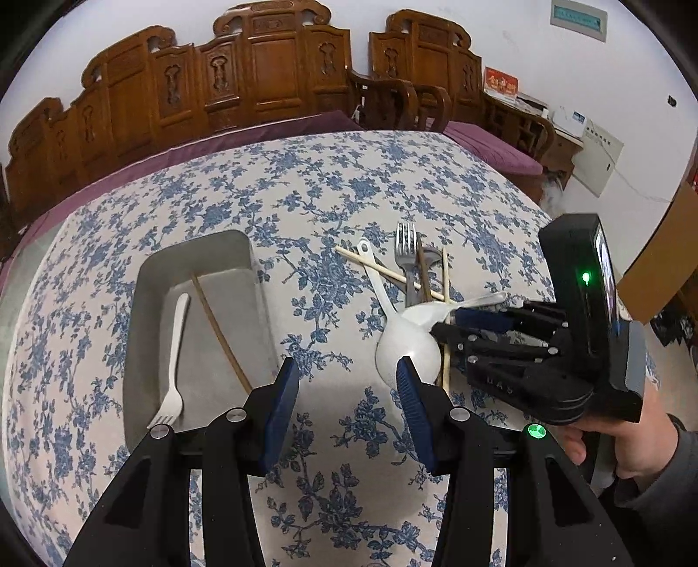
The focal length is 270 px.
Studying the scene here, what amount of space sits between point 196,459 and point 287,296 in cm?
20.8

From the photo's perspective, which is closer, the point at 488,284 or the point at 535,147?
the point at 488,284

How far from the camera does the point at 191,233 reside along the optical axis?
1.055 ft

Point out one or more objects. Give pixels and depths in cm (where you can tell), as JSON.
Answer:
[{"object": "brown chopstick", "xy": [220, 336], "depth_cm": 22.8}, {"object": "white ladle", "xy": [405, 349]}, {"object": "metal fork", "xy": [405, 257], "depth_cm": 30.2}, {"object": "table", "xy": [331, 182], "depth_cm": 40.5}, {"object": "grey tray", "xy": [143, 305], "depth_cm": 20.3}, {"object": "white plastic fork", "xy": [172, 370], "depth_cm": 19.9}]

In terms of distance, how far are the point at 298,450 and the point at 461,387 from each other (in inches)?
5.76

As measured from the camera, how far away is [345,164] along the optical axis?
0.452 meters

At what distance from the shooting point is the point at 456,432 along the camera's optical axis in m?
0.071

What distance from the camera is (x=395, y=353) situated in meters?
0.210

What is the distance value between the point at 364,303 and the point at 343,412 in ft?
0.358

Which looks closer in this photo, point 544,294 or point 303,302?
point 303,302

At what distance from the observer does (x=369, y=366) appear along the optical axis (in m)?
0.224

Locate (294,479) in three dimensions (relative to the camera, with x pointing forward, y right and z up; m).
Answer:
(0.162, -0.040, -0.135)

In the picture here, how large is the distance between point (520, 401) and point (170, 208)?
51.1 centimetres

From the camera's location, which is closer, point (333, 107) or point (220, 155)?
point (220, 155)

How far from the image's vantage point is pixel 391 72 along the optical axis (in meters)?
0.968

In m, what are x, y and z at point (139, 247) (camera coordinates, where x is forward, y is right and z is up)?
(0.301, -0.306, 0.072)

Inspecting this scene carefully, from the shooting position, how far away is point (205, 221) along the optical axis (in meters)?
0.337

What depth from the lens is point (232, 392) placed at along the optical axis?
19.9cm
